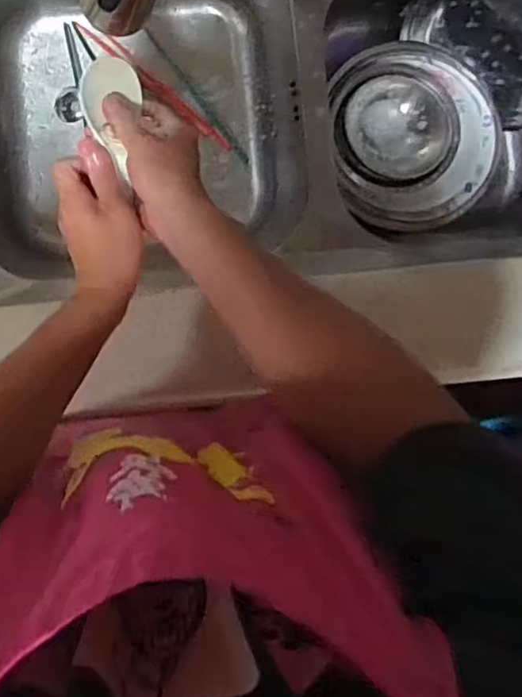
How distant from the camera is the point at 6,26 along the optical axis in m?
0.642

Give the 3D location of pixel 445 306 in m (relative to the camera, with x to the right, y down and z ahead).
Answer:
(0.186, -0.056, 0.687)

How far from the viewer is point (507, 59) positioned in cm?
78.5

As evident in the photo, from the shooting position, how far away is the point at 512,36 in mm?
762

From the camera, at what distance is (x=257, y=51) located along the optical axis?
2.455 feet

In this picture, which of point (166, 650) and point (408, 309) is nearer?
point (166, 650)

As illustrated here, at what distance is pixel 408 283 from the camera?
0.667m

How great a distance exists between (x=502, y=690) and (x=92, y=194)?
0.379 meters

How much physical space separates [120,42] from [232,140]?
20.7 centimetres

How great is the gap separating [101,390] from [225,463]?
0.228 m

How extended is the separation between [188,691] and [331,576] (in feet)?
0.248

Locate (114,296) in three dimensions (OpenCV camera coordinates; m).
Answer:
(-0.117, -0.044, 0.470)

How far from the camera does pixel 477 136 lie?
0.781 m

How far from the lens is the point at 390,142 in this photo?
2.479 feet

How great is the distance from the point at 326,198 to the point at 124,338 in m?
0.270

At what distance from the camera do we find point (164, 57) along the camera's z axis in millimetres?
759

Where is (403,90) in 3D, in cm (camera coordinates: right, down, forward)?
(17.6, -32.4, 73.0)

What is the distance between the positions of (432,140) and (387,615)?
0.586 m

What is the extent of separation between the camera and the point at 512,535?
36.8cm
